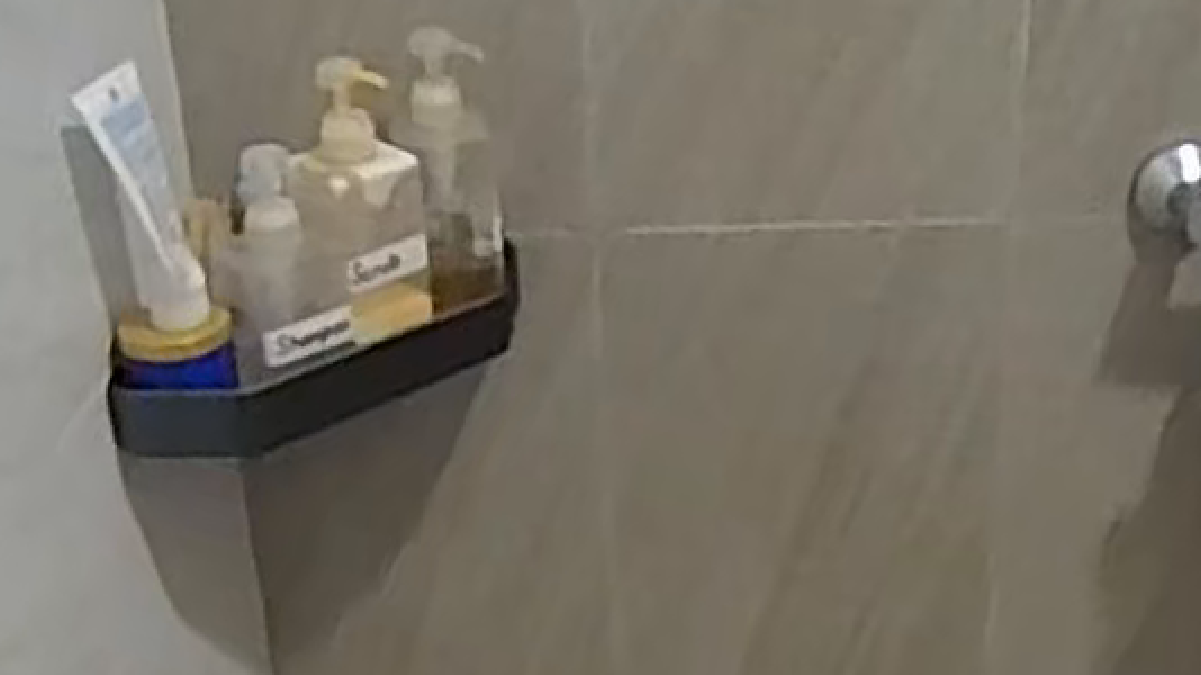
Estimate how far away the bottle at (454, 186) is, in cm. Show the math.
Edge pixels: (428, 25), (462, 305)
True size ≈ 18.8 cm
Size in the image = √((462 - 428)² + (305 - 25)²) = 282 px
Focal length ≈ 1660 px
Depth = focal length · true size / size in the image = 1660 · 18.8 / 282 = 110.7 cm
